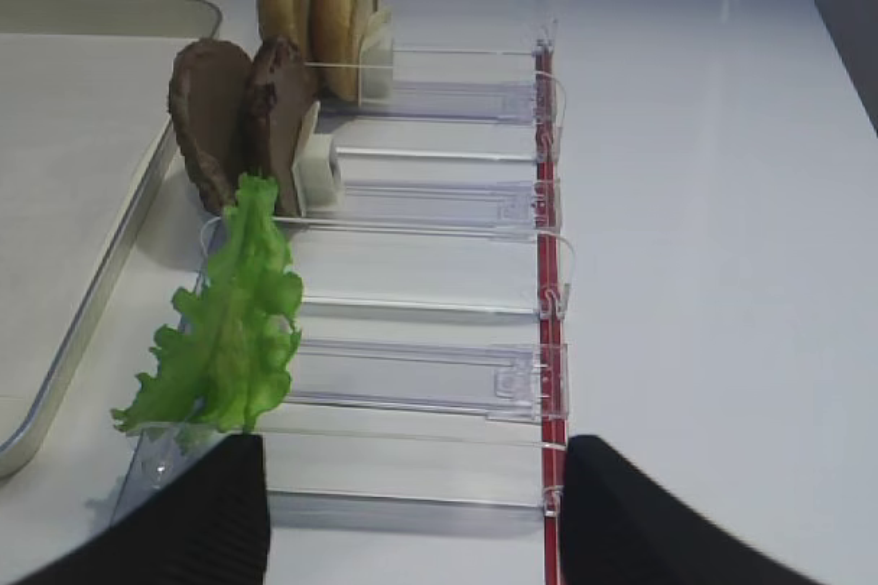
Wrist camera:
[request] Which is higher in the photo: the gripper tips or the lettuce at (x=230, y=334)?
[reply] the lettuce at (x=230, y=334)
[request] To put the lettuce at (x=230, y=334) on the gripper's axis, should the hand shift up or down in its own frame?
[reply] down
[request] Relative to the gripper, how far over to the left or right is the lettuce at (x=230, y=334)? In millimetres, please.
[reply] left by 64 mm
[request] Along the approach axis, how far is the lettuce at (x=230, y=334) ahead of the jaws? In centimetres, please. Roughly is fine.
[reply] about 12 cm
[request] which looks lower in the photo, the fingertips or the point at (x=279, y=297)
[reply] the fingertips
